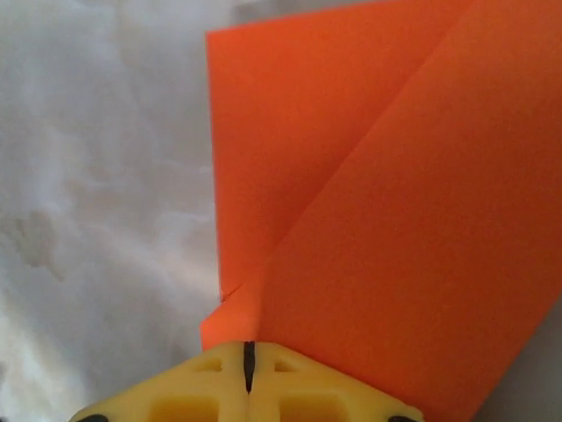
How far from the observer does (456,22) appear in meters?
0.067

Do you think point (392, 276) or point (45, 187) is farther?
point (45, 187)

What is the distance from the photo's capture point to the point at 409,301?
7.3 centimetres

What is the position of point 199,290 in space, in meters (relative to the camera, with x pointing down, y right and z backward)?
(0.021, -0.022, -0.117)

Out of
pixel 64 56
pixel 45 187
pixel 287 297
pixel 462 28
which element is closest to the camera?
pixel 462 28

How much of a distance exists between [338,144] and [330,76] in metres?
0.012

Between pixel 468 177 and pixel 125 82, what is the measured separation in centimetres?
9.8

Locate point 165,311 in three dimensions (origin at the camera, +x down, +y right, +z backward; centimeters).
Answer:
(2.9, -3.4, -12.9)

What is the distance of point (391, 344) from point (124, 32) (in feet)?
0.347

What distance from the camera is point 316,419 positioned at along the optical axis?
0.244 feet

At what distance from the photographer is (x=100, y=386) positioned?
163mm

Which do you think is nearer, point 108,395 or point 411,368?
point 411,368

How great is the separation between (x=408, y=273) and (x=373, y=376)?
1.9 cm

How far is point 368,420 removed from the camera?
2.53 inches

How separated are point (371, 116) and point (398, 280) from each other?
28 millimetres

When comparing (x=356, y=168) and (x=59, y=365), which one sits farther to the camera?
(x=59, y=365)

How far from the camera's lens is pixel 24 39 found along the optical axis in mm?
161

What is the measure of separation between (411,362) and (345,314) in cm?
1.3

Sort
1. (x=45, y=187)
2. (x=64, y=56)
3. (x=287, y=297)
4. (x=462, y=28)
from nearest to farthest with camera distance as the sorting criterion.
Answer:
(x=462, y=28) < (x=287, y=297) < (x=64, y=56) < (x=45, y=187)

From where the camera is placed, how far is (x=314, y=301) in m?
0.082

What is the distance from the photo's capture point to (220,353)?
0.084 metres

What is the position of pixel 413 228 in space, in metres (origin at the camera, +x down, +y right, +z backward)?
(0.003, 0.020, -0.070)

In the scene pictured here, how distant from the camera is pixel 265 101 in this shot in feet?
0.294
